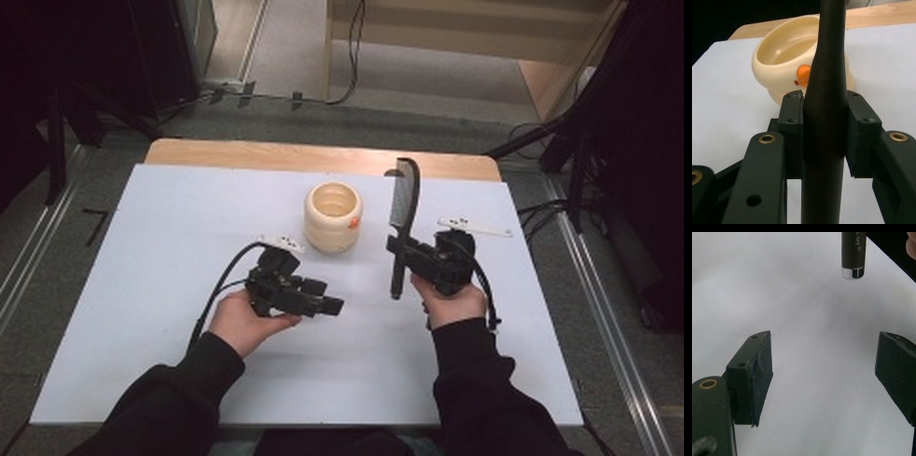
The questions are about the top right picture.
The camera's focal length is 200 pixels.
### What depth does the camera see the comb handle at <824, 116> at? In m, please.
0.086

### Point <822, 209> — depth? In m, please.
0.097

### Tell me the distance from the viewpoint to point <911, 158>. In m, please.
0.063

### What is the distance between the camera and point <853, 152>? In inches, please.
3.2

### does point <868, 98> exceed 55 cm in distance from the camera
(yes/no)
no

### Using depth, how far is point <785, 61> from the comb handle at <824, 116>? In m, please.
0.186

